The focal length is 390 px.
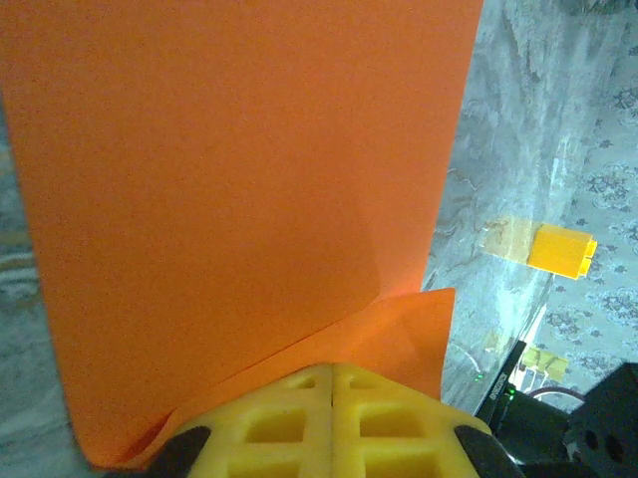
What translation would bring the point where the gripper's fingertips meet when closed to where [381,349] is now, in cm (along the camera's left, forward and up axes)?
(-1.5, 2.0, 0.3)

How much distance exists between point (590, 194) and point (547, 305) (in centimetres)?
19.2

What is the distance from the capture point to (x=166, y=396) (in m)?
0.061

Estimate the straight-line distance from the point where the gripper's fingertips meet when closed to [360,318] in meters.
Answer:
0.020

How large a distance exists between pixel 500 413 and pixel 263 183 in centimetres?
40.5

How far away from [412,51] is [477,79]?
0.157ft

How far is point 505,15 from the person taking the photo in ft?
0.427

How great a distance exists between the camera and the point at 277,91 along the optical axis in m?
0.061

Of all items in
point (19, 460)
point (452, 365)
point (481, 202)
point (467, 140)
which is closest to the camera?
point (19, 460)

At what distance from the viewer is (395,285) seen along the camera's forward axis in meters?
0.117

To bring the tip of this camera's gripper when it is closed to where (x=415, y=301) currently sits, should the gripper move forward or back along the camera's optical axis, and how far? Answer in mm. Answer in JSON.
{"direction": "forward", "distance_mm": 32}

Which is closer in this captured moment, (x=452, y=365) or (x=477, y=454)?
(x=477, y=454)

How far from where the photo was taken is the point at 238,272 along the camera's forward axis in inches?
2.58

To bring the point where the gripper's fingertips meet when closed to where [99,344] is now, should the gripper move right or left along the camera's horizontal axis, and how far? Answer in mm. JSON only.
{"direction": "left", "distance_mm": 30}

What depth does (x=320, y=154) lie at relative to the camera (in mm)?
74

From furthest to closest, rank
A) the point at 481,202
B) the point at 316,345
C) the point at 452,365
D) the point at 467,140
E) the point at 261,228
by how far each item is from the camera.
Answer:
the point at 452,365, the point at 481,202, the point at 467,140, the point at 316,345, the point at 261,228

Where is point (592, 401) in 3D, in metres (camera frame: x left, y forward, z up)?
(-0.079, 0.114, -0.048)

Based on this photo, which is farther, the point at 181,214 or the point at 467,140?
the point at 467,140

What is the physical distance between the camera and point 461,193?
145mm

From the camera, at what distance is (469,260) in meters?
0.180

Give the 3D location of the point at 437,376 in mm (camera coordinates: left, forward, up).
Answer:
(-41, 142, -50)

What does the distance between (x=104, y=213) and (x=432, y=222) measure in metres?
0.101

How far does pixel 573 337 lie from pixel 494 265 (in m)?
0.521

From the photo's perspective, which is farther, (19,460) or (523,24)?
(523,24)

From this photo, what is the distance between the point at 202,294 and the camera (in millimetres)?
61

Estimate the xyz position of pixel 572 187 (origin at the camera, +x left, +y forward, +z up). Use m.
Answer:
(-0.294, 0.458, 0.061)
